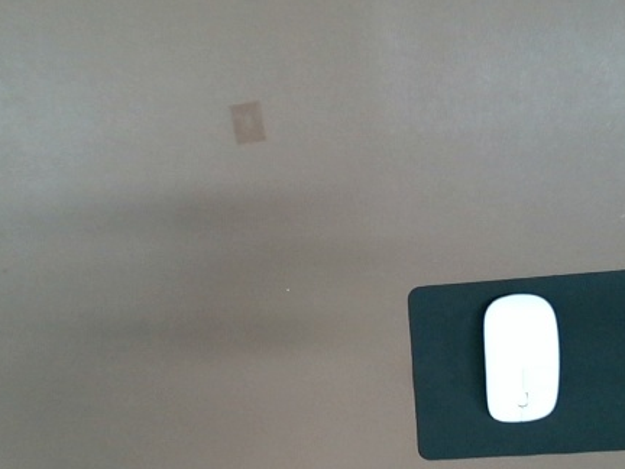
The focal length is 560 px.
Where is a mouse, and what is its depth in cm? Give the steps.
Position in the image: (521, 324)
Edges: (486, 359), (559, 356)
Size in pixels = √((559 - 486)² + (359 - 356)²) = 73 px
Actual size ≈ 5.9 cm
Distance from the camera = focal length · actual size / size in pixels = 560 · 5.9 / 73 = 45.3 cm
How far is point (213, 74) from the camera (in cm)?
42.8
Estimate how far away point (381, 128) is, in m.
0.428
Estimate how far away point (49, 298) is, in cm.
49.4
